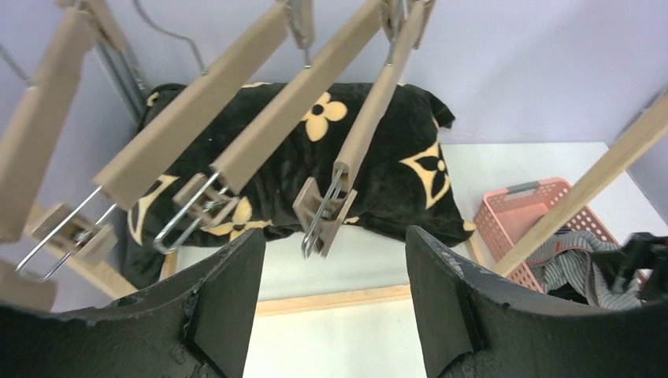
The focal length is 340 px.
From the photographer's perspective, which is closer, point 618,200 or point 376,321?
point 376,321

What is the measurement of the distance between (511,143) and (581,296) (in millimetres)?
444

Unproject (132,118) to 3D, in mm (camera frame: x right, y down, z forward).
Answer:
(-413, -143, 676)

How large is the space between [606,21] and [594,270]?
505 mm

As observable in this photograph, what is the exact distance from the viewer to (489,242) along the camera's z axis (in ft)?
2.281

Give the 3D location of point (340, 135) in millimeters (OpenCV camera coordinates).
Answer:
(3, -96, 605)

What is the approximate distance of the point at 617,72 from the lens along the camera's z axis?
2.503ft

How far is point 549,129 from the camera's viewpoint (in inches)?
34.96

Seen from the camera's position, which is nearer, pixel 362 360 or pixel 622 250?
pixel 622 250

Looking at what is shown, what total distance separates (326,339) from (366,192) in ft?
0.871

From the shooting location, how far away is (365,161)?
60.7 centimetres

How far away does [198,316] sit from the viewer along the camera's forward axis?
0.081 metres

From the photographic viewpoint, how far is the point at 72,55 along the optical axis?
0.247 m

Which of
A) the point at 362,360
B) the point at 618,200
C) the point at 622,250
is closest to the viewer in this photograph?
the point at 622,250

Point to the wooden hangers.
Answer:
[379,103]

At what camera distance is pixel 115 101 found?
0.625 meters

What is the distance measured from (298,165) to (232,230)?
18.4 centimetres

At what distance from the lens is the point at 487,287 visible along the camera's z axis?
81 mm
